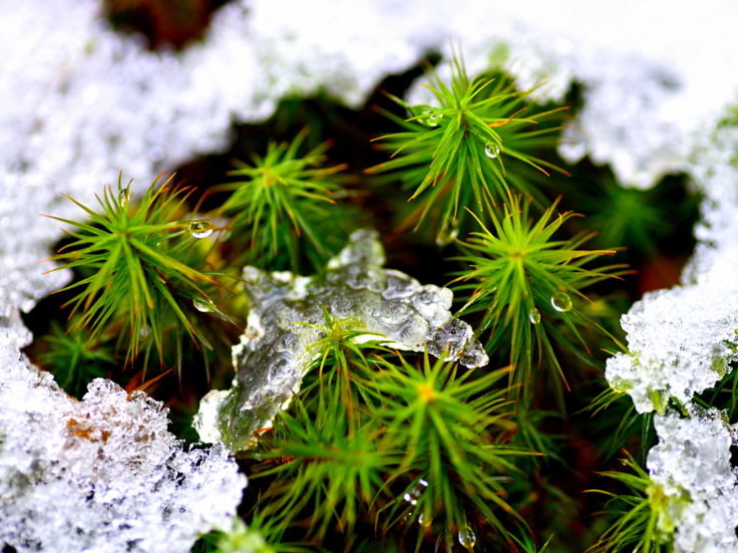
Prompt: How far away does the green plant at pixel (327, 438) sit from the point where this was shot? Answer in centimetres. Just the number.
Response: 8.0

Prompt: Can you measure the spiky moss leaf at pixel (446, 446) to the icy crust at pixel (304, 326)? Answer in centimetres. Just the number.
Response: 1.9

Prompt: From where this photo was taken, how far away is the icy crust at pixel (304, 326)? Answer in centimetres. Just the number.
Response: 8.8

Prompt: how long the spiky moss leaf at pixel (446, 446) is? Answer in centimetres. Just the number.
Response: 1.7

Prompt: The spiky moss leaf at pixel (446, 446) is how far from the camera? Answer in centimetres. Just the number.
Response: 7.7

